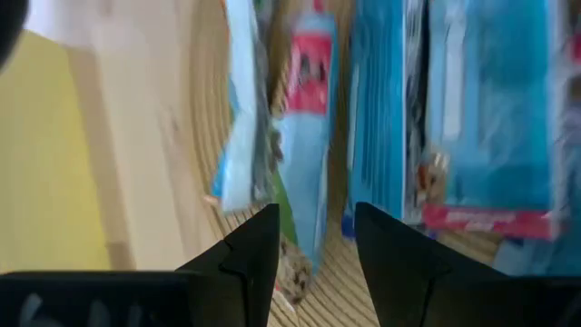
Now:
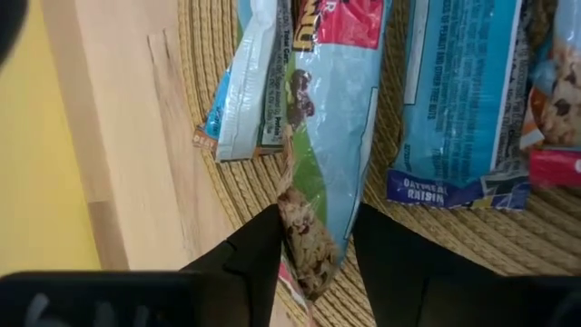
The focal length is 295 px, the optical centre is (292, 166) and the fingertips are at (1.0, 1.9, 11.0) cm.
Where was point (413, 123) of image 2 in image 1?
[352, 182]
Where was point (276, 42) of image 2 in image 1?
[258, 126]
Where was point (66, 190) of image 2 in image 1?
[91, 234]
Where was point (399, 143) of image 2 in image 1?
[346, 197]
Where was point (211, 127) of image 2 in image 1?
[216, 189]
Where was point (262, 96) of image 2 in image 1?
[251, 165]
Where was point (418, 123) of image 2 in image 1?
[356, 183]
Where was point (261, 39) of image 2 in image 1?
[247, 126]
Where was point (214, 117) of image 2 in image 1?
[218, 182]
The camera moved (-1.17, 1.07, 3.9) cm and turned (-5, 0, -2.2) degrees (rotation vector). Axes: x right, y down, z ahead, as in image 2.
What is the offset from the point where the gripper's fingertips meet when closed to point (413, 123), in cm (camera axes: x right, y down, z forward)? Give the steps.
Same point in image 1: (352, 182)
Lens distortion: small
Without the rotation = (352, 182) rotated by (5, 0, 2.2) degrees = (352, 159)
Parallax in x = 352 - 413 = -61 px
Pixels from centre = 352 - 292 = 60 px
Depth = (focal length * move right - pixels from centre * move ahead) / parallax = (295 * (-1.17) - 60 * 3.9) / (-61) = (-345.15 - 234) / (-61) = -579.15 / (-61) = 9.5 cm
Right of the camera = (x - centre x) * depth / focal length = (413 - 292) * 9.5 / 295 = 3.9 cm
Down from the camera = (y - centre y) * depth / focal length = (123 - 166) * 9.5 / 295 = -1.4 cm
From the fingertips = (right, down, depth) - fingertips = (3.9, -1.4, 9.5) - (1.0, 1.9, 11.0) = (2.9, -3.3, -1.5) cm
Between the fingers? no
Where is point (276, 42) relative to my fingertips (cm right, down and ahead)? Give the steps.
Same point in image 1: (258, 126)
Lens distortion: small
Without the rotation = (258, 126) rotated by (5, 0, 2.2) degrees = (260, 98)
Parallax in y = 98 - 42 = 56 px
Pixels from centre = 98 - 166 = -68 px
Depth = (focal length * move down - pixels from centre * move ahead) / parallax = (295 * 1.07 - (-68) * 3.9) / 56 = (315.65 - (-265.2)) / 56 = 580.85 / 56 = 10.4 cm
Right of the camera = (x - centre x) * depth / focal length = (276 - 292) * 10.4 / 295 = -0.6 cm
Down from the camera = (y - centre y) * depth / focal length = (42 - 166) * 10.4 / 295 = -4.4 cm
From the fingertips = (right, down, depth) - fingertips = (-0.6, -4.4, 10.4) - (1.0, 1.9, 11.0) = (-1.6, -6.3, -0.6) cm
Between the fingers? no
